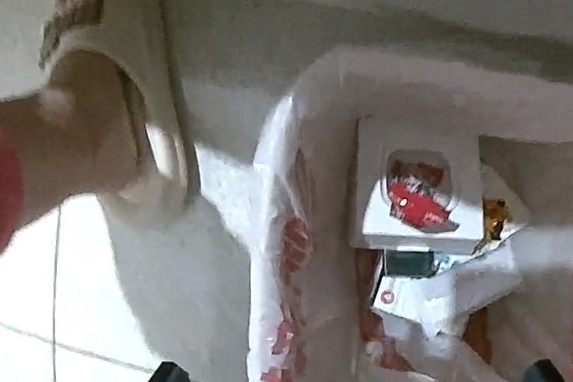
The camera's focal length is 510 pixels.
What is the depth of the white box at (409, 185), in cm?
37.5
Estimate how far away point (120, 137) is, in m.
0.351
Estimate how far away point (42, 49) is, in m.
0.332
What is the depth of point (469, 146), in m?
0.364
